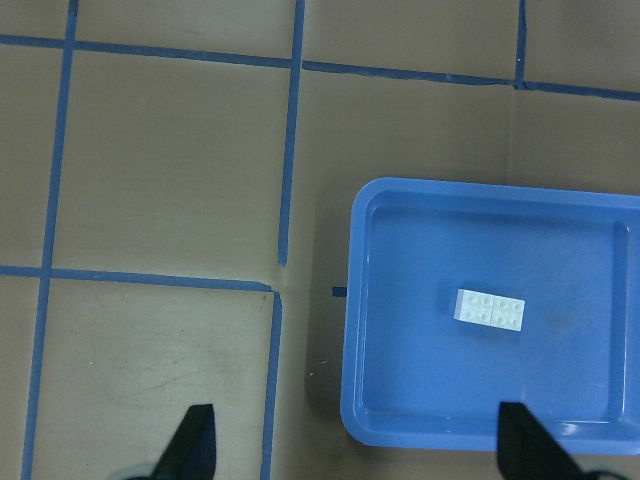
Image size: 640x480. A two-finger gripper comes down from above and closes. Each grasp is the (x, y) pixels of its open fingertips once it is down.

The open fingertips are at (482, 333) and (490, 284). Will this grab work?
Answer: Yes

